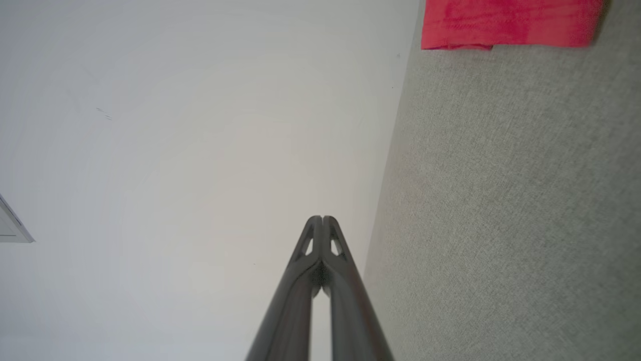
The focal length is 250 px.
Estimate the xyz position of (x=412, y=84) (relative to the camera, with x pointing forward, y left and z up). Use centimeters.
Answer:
(31.6, -11.9, 12.0)

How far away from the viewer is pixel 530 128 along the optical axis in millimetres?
141

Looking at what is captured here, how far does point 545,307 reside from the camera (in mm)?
130

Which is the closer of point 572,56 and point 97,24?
point 572,56

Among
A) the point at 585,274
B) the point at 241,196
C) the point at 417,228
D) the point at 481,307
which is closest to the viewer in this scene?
the point at 585,274

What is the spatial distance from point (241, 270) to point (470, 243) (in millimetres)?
730

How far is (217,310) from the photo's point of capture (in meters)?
0.849

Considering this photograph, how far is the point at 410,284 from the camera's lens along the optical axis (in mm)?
287

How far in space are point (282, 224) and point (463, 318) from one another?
544 millimetres

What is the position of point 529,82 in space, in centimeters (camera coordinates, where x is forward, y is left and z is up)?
(14.2, -12.4, 5.7)

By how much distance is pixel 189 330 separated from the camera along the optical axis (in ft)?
2.880

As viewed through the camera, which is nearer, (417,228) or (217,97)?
(417,228)

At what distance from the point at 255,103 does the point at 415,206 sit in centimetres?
44.1

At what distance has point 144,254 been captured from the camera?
2.319 ft

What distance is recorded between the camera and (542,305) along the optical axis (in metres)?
0.132

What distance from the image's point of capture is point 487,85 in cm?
17.7

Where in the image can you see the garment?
(511, 22)

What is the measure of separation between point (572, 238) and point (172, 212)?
754 mm
